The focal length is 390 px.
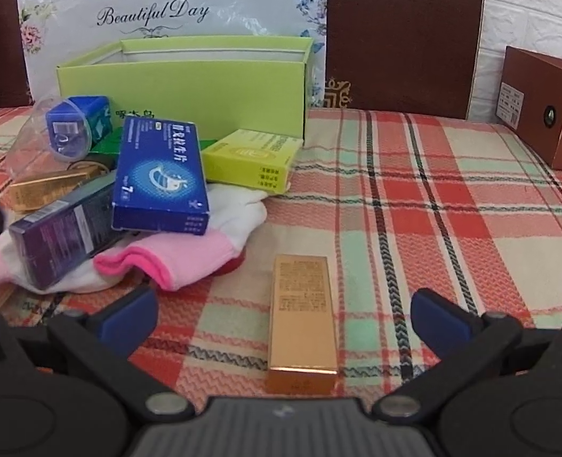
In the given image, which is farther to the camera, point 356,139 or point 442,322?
point 356,139

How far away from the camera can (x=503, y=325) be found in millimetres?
81

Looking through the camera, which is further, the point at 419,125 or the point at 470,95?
the point at 470,95

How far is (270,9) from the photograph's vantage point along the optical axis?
458 mm

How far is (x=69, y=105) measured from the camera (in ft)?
1.148

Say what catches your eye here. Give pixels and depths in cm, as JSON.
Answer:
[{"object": "open lime-green box", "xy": [186, 91], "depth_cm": 36.8}, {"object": "yellow box", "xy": [253, 163], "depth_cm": 27.7}, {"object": "gold box", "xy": [302, 320], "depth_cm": 19.3}, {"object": "blue box", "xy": [160, 179], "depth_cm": 23.3}, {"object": "purple box", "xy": [69, 235], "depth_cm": 21.6}]

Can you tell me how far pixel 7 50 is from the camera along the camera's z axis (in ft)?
1.675

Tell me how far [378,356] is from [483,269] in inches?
4.54

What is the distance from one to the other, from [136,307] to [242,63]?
0.292 m

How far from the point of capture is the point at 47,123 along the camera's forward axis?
1.123 ft

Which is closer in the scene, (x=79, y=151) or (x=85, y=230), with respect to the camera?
(x=85, y=230)

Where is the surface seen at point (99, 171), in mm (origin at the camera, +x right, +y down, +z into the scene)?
(-156, -46, 312)

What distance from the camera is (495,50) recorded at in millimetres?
470

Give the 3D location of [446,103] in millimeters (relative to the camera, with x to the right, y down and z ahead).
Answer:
(232, -171, 500)

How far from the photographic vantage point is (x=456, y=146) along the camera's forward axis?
0.408 m

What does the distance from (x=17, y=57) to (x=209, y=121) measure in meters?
0.432

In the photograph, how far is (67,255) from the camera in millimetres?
217

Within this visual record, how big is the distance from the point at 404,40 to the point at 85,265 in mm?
458
